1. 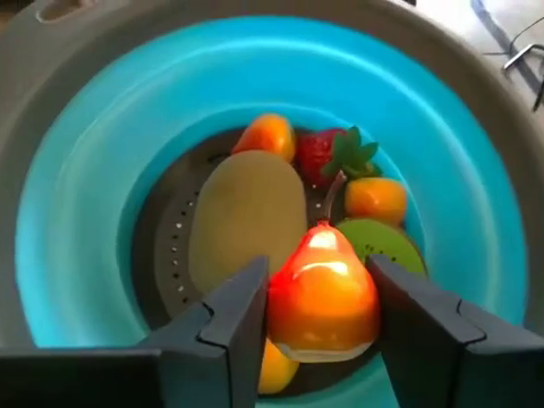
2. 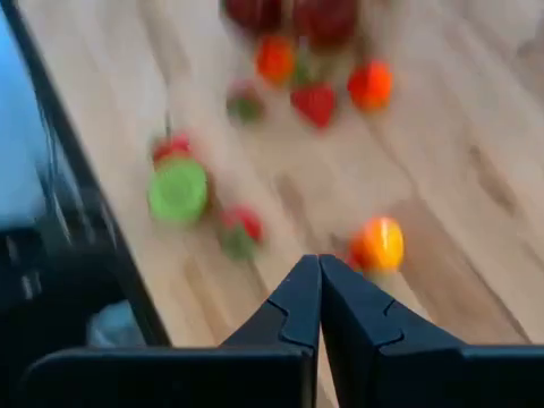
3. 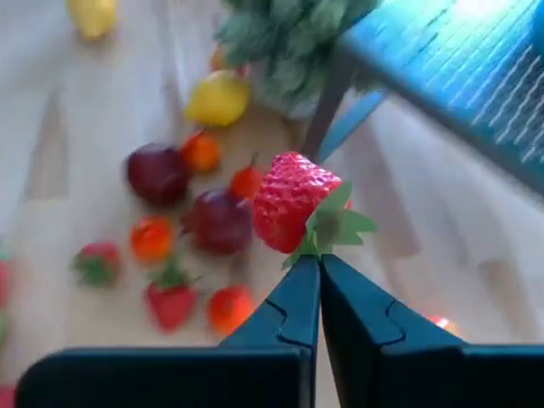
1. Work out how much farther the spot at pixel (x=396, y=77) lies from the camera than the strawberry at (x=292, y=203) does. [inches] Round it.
4 inches.
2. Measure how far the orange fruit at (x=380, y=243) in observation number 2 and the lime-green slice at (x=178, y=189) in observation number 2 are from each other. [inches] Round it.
Somewhere around 6 inches.
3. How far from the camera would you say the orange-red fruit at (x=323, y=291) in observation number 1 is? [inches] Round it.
Maybe 3 inches.
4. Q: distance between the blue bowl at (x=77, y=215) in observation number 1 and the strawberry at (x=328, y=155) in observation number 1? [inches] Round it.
Just about 4 inches.
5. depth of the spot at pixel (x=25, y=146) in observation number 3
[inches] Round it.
Its depth is about 12 inches.
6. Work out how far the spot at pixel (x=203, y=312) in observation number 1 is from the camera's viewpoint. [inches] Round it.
Somewhere near 3 inches.
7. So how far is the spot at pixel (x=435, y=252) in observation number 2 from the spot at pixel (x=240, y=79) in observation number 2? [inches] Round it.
I get 8 inches.
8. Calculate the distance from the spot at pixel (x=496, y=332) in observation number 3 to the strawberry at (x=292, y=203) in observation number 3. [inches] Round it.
Close to 10 inches.
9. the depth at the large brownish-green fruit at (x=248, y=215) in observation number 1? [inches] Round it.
About 6 inches from the camera.
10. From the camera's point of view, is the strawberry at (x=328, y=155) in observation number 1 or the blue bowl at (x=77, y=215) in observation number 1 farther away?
The strawberry is farther.
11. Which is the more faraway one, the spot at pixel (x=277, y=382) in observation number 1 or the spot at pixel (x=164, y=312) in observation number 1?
The spot at pixel (x=164, y=312) in observation number 1 is more distant.
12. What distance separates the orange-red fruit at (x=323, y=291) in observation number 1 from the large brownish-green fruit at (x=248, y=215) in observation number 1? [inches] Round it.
~3 inches
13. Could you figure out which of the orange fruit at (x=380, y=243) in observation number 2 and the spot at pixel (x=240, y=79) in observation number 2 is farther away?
It would be the spot at pixel (x=240, y=79) in observation number 2.
